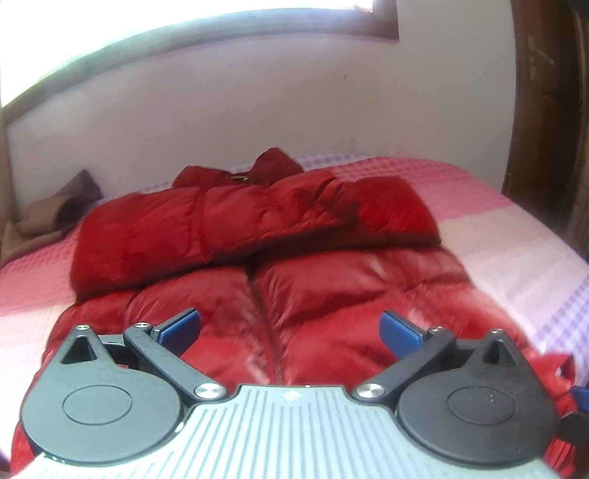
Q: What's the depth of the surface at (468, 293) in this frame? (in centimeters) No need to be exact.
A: 23 cm
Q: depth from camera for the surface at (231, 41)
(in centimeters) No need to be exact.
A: 46 cm
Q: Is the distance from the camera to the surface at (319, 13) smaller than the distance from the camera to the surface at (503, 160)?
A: yes
